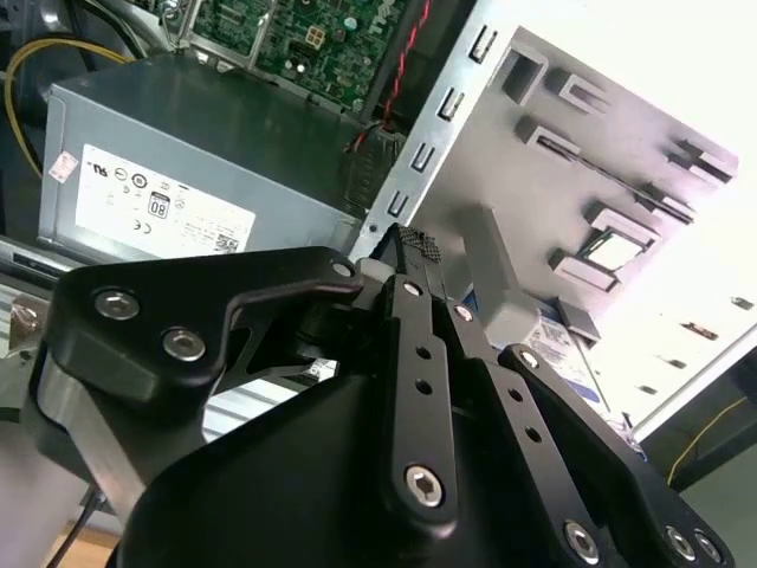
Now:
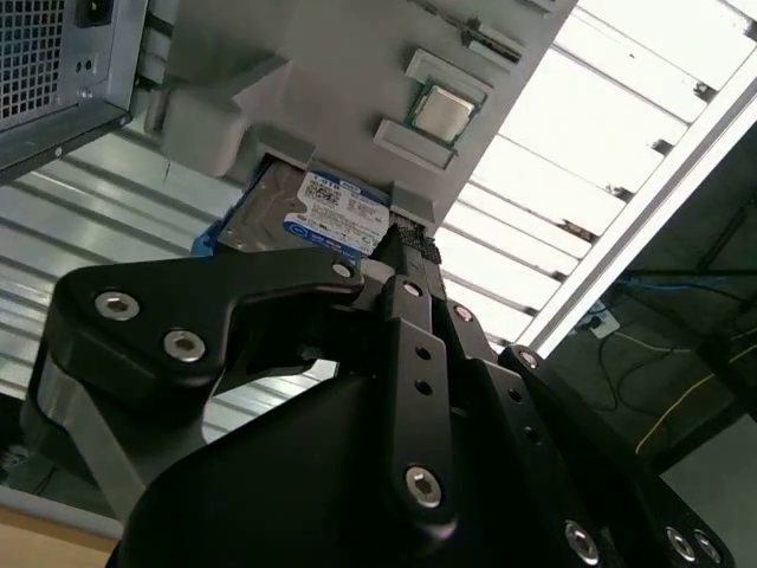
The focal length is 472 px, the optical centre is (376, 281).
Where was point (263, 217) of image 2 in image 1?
hidden
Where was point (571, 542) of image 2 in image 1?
on the gripper
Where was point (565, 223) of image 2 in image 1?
[691, 324]
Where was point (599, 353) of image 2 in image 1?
hidden
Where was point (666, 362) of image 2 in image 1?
hidden
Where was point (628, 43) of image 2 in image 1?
out of view
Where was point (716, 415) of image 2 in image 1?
[743, 435]
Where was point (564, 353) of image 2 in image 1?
hidden
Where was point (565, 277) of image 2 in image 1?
[685, 366]
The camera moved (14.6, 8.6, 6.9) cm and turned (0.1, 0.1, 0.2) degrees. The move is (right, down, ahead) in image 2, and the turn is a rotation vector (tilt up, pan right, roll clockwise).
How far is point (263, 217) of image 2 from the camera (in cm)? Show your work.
In image 1: hidden, so can't triangulate
Depth ≈ 23.7 cm
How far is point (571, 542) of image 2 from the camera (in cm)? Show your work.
In image 1: it moves with the camera, so can't triangulate
Depth ≈ 6.4 cm
